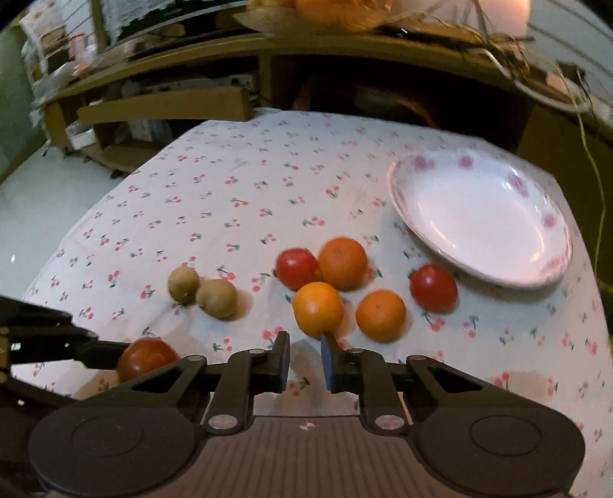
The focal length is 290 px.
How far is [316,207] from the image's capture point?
0.254 m

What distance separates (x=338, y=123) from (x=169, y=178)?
0.240 m

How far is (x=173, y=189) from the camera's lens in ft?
0.943

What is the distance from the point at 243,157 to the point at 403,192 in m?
0.194

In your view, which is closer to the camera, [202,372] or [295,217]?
[202,372]

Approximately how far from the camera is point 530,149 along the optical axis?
287mm

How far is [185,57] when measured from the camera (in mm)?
334

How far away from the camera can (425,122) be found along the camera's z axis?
0.360 meters

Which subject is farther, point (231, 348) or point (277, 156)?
point (277, 156)

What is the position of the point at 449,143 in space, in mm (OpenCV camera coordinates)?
(187, -167, 315)

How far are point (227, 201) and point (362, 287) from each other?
0.158 meters

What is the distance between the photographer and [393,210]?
24.7 centimetres

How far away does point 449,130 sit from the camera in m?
0.366

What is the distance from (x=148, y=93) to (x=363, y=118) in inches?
18.58

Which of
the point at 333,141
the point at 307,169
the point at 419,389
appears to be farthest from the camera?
the point at 333,141

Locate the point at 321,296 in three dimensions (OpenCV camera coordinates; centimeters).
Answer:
(0.8, 1.5, 16.3)

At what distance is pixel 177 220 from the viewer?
0.254m

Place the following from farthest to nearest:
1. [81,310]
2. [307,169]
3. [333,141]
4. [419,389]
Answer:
[333,141], [307,169], [81,310], [419,389]

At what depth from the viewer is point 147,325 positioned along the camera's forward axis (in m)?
0.184

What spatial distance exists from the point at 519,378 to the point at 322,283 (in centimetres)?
15.0

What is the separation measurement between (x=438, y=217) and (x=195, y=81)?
1.569 ft

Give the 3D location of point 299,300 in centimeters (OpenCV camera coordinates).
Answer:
(-0.5, 1.8, 16.6)

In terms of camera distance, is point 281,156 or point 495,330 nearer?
point 495,330
